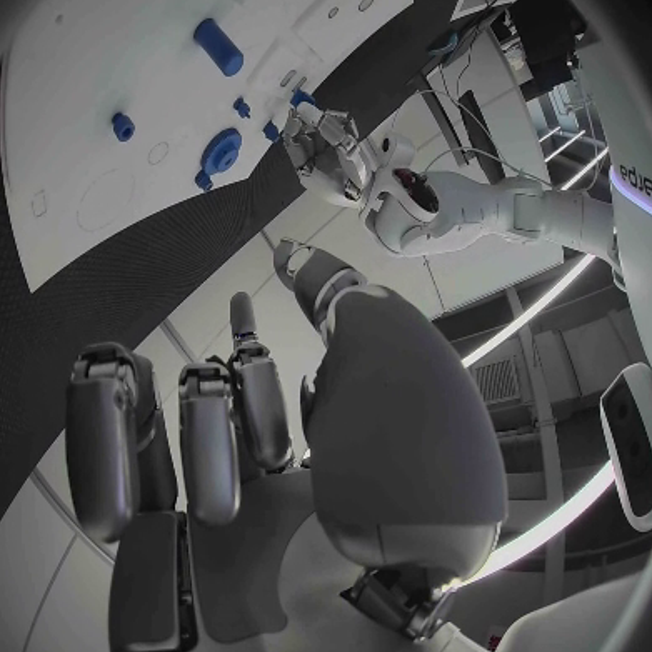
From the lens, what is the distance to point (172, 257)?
413 mm

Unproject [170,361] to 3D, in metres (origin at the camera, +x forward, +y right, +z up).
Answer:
(1.129, -0.912, -0.158)

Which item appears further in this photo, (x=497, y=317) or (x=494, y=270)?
(x=497, y=317)

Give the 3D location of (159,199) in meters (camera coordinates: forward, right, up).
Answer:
(0.221, -0.206, 0.134)

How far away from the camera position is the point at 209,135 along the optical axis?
0.209 m

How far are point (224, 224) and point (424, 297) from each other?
1476 mm

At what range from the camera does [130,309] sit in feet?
1.259

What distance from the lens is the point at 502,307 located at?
2324 millimetres

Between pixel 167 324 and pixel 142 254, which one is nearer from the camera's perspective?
pixel 142 254

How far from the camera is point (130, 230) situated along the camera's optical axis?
0.215m

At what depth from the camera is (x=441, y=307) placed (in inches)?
63.33

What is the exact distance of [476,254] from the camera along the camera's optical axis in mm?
1381

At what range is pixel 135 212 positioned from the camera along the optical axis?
194 millimetres

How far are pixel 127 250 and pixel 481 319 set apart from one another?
10.167 feet

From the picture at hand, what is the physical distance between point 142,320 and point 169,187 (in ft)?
1.512

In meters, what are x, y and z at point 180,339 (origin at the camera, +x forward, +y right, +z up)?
(1.162, -0.855, -0.055)

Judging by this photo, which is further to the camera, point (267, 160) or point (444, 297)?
point (444, 297)

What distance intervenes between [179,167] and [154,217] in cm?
8.2

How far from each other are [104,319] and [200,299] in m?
0.992

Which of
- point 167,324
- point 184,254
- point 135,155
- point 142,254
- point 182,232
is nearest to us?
point 135,155

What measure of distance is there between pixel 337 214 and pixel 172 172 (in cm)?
150.3

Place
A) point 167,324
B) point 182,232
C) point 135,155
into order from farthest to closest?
point 167,324
point 182,232
point 135,155

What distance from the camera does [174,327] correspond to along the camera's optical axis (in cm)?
112.7
